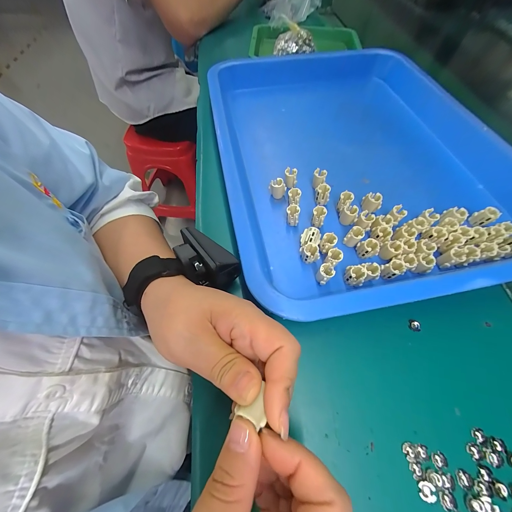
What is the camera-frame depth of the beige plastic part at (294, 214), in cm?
24.6
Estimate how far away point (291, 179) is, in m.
0.261
